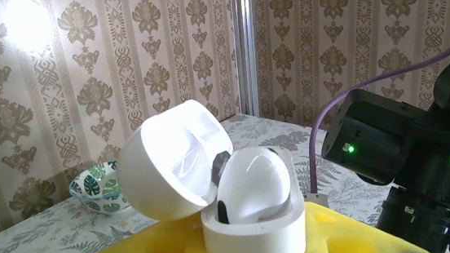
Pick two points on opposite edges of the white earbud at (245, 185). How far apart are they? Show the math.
Physical size ≈ 1.5 cm
Endpoints: (218, 185), (289, 185)
Size in pixels = 289 − 218 = 71 px
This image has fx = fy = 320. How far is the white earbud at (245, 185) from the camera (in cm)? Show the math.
Distance from the camera = focal length × physical size / size in pixels = 320 × 1.5 / 71 = 6.8 cm
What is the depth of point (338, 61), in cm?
75.6
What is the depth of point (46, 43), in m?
0.518
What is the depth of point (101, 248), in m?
0.434
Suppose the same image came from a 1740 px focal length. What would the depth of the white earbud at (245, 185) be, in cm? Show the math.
Distance from the camera = focal length × physical size / size in pixels = 1740 × 1.5 / 71 = 36.8 cm
